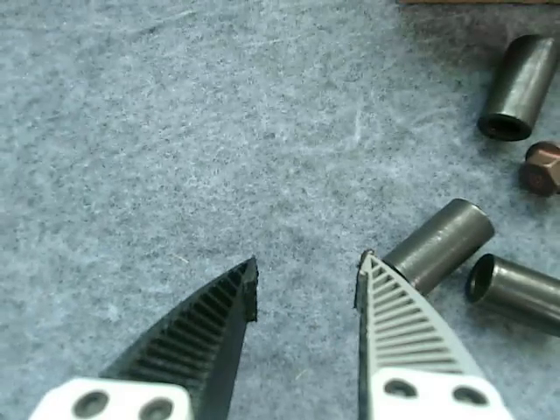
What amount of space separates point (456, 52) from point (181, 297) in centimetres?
14.1

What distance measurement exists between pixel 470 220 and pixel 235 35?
4.52 inches

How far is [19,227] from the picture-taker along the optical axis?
153 millimetres

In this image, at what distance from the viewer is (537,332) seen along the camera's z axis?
13.5 cm

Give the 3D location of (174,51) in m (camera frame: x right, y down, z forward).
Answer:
(-0.043, -0.065, 0.163)

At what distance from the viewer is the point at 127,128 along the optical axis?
15.8cm

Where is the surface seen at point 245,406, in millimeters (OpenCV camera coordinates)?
(-12, 67, 136)

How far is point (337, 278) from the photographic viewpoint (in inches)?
5.60

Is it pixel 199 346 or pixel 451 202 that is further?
pixel 451 202

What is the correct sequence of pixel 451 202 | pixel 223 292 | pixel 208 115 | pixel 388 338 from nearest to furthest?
pixel 388 338
pixel 223 292
pixel 451 202
pixel 208 115

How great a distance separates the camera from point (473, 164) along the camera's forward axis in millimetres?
147

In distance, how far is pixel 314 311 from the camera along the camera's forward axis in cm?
14.1

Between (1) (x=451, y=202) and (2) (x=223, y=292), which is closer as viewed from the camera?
(2) (x=223, y=292)

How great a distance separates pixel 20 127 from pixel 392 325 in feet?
0.526

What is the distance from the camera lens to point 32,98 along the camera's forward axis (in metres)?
0.163

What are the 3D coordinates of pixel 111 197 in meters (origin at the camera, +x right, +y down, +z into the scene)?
(-0.065, -0.005, 0.153)

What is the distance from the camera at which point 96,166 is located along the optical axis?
15.6cm

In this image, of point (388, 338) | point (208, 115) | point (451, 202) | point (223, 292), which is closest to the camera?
point (388, 338)

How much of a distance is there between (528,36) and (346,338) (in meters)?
0.126

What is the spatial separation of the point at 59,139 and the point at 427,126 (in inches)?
5.68

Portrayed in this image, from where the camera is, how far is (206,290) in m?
0.110

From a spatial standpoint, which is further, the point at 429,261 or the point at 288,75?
the point at 288,75

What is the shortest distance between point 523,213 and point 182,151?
0.129 meters
